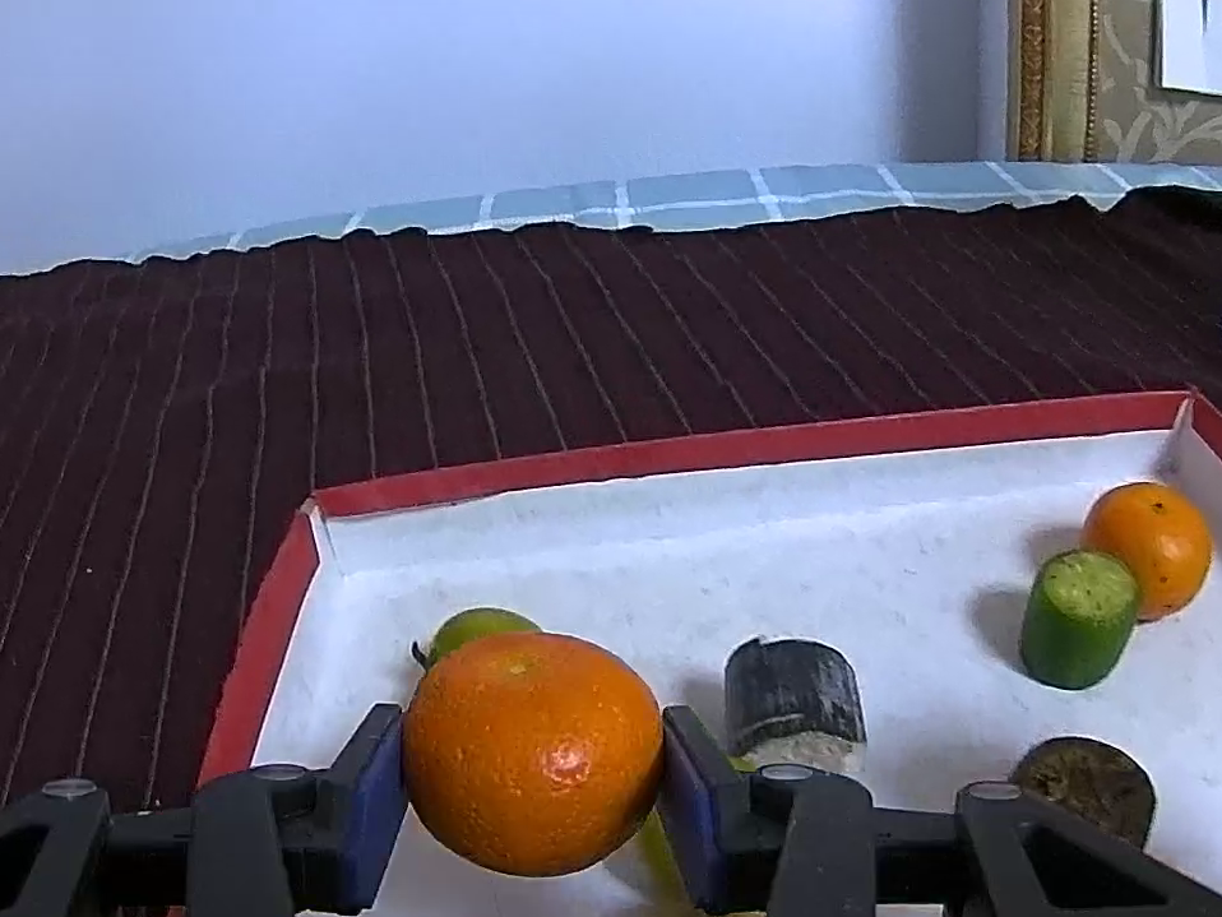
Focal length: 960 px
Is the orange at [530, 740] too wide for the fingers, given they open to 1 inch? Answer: Yes.
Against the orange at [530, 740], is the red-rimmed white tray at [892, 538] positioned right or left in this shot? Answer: right
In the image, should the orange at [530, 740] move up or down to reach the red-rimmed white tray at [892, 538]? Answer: up
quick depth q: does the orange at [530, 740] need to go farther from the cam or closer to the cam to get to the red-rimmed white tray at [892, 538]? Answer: farther
